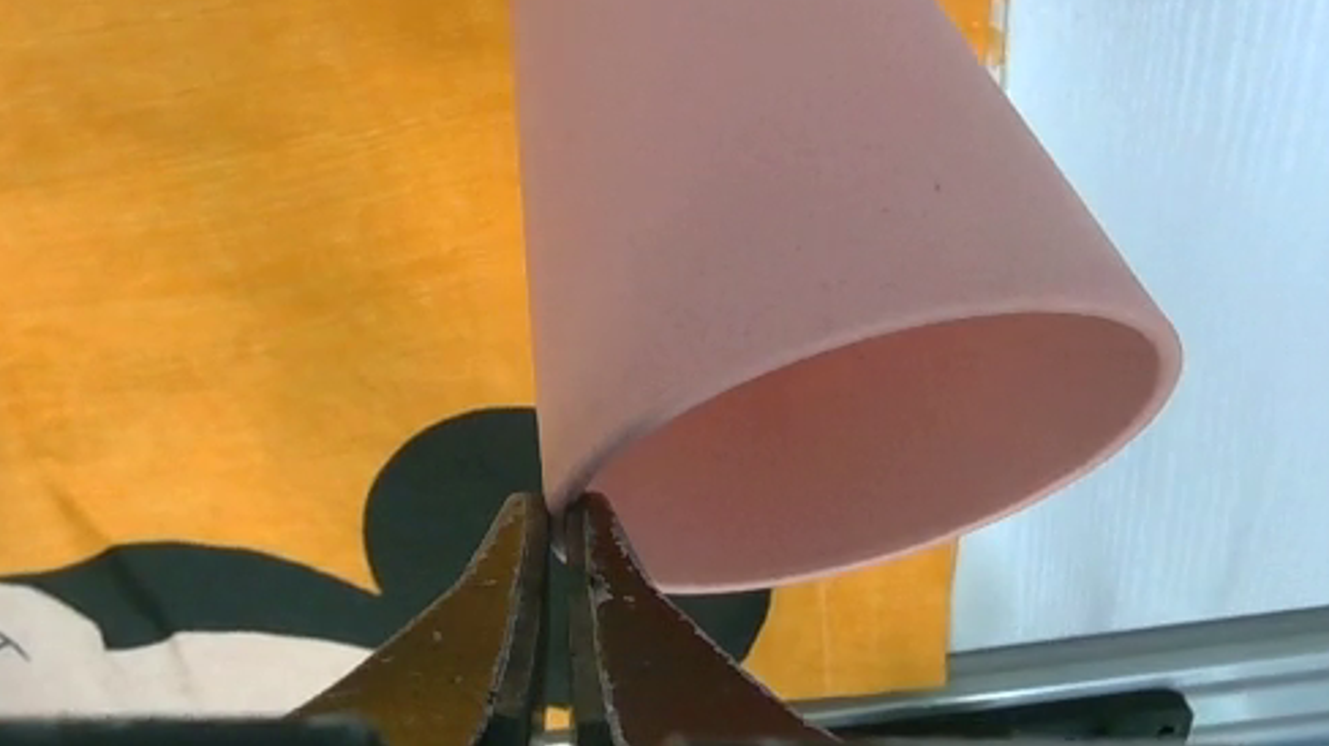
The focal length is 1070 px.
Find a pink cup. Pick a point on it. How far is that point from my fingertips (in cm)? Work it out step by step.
Where the fingertips would meet: pixel (558, 502), depth ≈ 14.9 cm
Pink cup: pixel (837, 322), depth ≈ 11.4 cm
Forward = object depth − fingertip depth = 11.4 − 14.9 = -3.5 cm
Right of the fingertips ≈ 3.0 cm
Down from the fingertips ≈ -2.4 cm
Total distance = √(forward² + right² + down²) = √((-3.5)² + 3.0² + (-2.4)²) = 5.2 cm
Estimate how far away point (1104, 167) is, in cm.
28.6
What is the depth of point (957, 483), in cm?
17.2
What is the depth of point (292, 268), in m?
0.292
